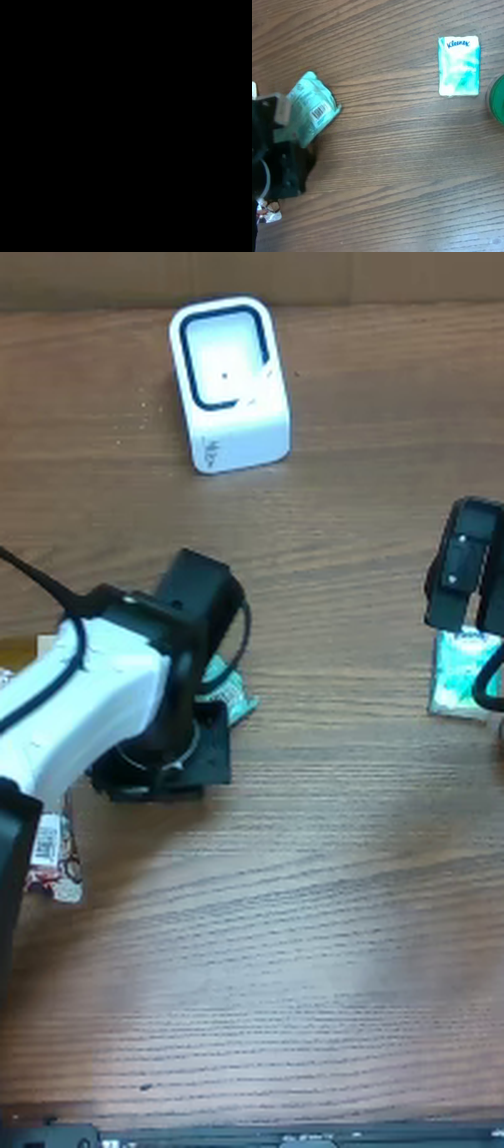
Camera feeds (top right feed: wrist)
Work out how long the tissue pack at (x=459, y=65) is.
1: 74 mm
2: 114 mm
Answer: 1: 74 mm
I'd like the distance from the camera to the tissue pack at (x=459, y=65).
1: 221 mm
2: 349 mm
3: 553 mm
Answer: 2: 349 mm
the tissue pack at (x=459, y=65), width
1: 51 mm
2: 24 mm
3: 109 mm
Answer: 1: 51 mm
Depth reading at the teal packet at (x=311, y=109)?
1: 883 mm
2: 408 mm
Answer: 2: 408 mm
